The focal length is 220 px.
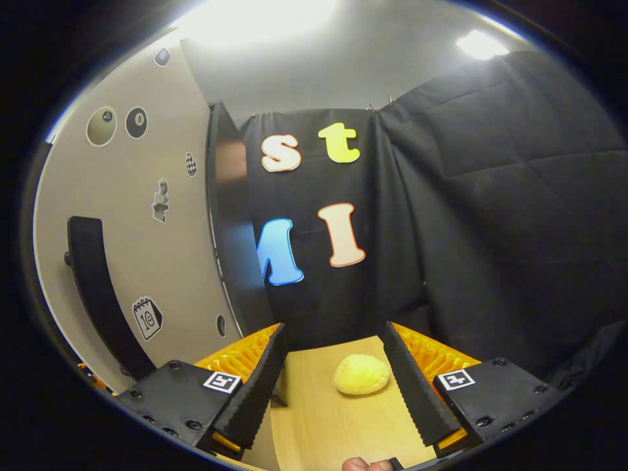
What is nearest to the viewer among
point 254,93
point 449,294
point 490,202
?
point 490,202

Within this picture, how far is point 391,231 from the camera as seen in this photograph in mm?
238

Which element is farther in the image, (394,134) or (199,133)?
(394,134)

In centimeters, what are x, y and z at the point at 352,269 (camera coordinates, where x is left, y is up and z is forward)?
(-4.5, -4.6, 23.9)

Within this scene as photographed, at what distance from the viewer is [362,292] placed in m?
0.24

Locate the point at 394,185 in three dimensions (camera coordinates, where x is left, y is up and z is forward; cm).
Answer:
(-9.8, 7.1, 23.8)

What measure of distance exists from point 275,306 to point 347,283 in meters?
0.09

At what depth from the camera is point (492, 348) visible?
0.13 metres

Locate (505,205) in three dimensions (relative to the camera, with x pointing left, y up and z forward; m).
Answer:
(-0.165, 0.032, 0.122)

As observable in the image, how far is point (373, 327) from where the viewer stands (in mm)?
240

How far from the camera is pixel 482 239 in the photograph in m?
0.15

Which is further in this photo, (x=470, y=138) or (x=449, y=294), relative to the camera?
(x=449, y=294)

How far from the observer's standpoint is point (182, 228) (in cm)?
8.2

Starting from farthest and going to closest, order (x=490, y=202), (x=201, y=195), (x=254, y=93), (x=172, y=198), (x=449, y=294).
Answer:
1. (x=254, y=93)
2. (x=449, y=294)
3. (x=490, y=202)
4. (x=201, y=195)
5. (x=172, y=198)

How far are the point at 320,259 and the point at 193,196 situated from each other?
167 mm

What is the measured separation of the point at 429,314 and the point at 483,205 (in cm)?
15.9

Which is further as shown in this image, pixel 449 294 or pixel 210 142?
pixel 449 294

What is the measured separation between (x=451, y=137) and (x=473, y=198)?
0.08m

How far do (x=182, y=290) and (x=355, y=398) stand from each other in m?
0.15

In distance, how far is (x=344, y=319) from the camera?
9.25 inches

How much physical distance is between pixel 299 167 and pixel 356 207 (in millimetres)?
89

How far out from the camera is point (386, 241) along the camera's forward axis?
0.783ft

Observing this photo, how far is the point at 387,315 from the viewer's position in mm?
239
